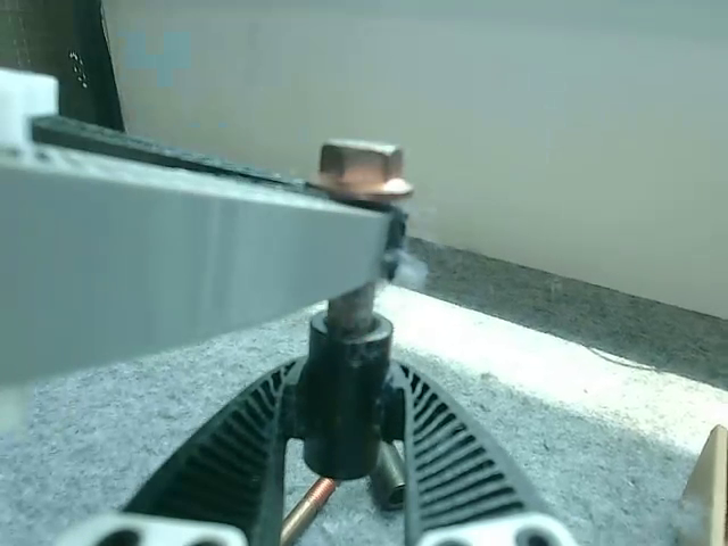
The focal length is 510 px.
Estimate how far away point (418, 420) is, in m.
0.100
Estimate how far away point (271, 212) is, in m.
0.062
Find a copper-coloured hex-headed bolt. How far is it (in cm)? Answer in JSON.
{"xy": [360, 170], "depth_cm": 9.3}
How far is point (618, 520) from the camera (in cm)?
25.1
